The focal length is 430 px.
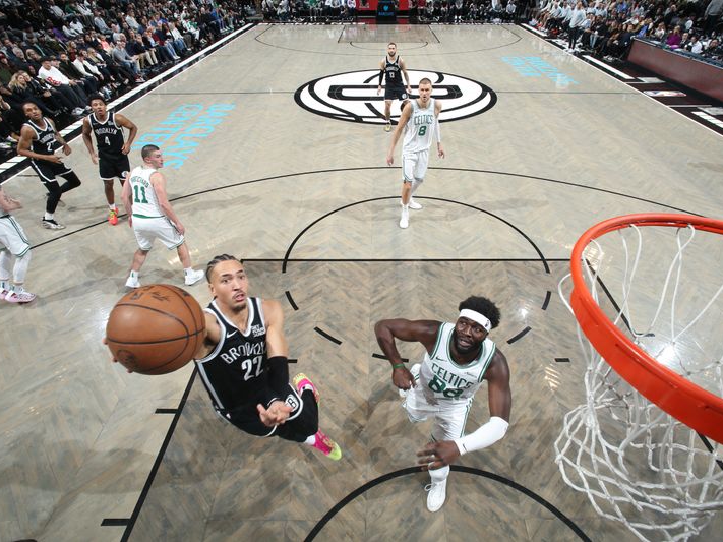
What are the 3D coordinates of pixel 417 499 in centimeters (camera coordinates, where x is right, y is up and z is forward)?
(40, -160, 300)

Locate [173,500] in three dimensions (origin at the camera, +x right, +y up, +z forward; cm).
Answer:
(-131, -160, 305)

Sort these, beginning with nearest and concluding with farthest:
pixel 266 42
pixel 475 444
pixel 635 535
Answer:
pixel 475 444 < pixel 635 535 < pixel 266 42

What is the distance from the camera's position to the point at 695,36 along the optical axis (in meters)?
13.1

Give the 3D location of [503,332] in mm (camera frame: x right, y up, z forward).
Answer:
(1430, -611, 4251)

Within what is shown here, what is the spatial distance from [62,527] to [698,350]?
5.47 meters

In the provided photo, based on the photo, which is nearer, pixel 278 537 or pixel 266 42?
pixel 278 537

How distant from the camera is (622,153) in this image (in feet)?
26.2

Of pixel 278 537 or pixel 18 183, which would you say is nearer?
pixel 278 537

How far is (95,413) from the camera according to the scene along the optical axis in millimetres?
3670

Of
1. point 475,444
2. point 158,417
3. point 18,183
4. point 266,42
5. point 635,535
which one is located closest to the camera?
point 475,444

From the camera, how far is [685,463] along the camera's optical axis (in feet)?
10.2

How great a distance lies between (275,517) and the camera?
2.95 metres

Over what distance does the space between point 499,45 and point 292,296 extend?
15622mm

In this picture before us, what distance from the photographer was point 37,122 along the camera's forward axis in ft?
18.1

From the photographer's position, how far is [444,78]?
478 inches

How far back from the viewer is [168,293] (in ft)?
7.59

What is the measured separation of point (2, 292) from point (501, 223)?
19.7ft

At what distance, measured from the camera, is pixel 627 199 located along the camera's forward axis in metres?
6.48

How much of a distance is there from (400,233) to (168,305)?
388cm

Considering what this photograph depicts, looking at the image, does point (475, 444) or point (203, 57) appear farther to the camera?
point (203, 57)

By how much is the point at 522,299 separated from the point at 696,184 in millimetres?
4762

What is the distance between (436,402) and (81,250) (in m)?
5.04
